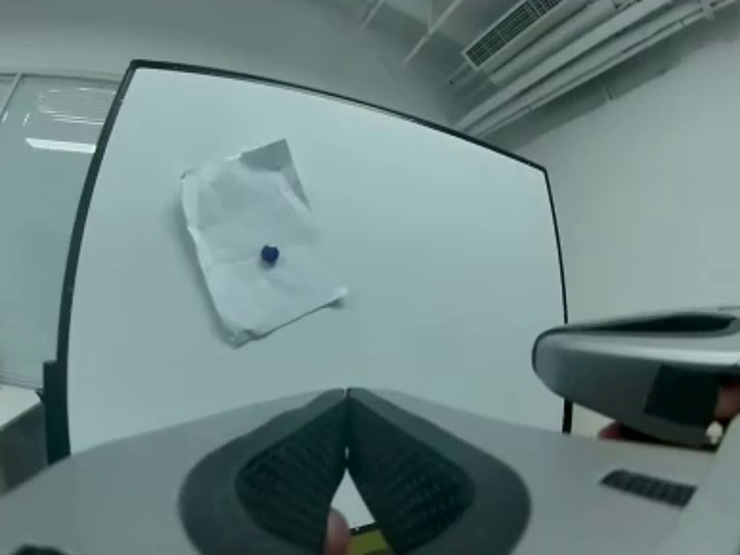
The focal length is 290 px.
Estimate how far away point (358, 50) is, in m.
1.77
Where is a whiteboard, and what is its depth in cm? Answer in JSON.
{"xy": [440, 234], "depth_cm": 59.4}
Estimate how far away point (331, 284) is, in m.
0.48
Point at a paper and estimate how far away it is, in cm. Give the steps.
Position in the image: (245, 203)
Opposite edges: (201, 263), (313, 218)
Apparent span = sqrt((313 - 201)**2 + (263 - 218)**2) = 121 px
True span ~ 19.7 cm
Distance from the camera = focal length * true span / apparent span = 290 * 19.7 / 121 = 47.2 cm
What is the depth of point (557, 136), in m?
1.76
